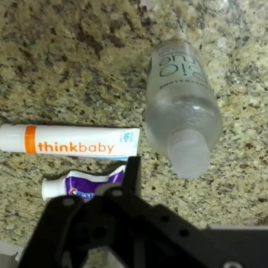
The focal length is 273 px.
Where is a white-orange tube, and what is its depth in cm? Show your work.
Position in the image: (69, 144)
Edge pixels: (68, 155), (69, 126)
Span in the image = sqrt((69 - 68)^2 + (155 - 126)^2) = 29 px
Real span ≈ 3.7 cm
Distance = focal length * real span / span in the image = 273 * 3.7 / 29 = 34.8 cm
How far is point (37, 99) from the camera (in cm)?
31.9
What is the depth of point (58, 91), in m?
0.314
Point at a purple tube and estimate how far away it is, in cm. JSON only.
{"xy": [81, 185], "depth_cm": 37.8}
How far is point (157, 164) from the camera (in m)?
0.387
